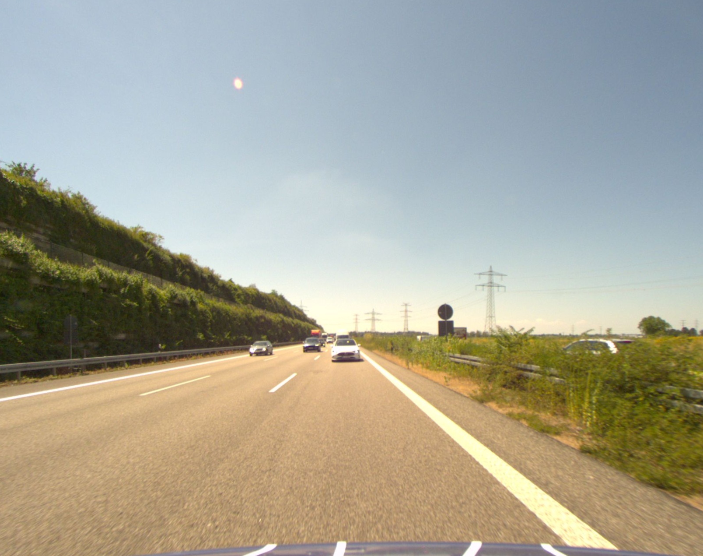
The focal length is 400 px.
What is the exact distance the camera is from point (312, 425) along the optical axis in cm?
720

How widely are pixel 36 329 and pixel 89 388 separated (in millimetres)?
8748

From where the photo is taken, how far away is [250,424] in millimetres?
7420

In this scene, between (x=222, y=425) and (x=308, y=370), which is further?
(x=308, y=370)

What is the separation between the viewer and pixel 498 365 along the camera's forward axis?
10.7 meters

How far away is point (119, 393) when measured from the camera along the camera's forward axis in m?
12.4

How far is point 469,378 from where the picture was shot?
511 inches

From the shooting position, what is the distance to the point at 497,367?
11269mm

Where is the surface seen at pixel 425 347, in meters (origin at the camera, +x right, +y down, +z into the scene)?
(4.02, 3.83, 21.51)

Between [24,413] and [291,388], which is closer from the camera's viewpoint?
[24,413]

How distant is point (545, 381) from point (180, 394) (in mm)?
10057

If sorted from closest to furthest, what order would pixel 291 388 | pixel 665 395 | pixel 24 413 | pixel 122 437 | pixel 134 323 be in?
pixel 665 395
pixel 122 437
pixel 24 413
pixel 291 388
pixel 134 323

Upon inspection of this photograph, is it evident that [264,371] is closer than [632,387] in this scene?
No

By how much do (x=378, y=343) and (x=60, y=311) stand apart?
32.3 metres

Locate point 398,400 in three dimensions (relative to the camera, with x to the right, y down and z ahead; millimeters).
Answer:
(1167, 3065, 9648)

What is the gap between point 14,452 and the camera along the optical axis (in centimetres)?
574

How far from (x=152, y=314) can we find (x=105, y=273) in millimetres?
7149

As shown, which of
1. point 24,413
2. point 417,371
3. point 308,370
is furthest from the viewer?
point 308,370

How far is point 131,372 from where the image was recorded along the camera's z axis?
20804 millimetres

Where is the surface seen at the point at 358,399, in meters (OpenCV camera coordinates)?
(0.18, 3.17, 10.04)

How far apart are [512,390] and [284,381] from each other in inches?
319

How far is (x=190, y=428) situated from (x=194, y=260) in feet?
197

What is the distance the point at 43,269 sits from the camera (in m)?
22.0
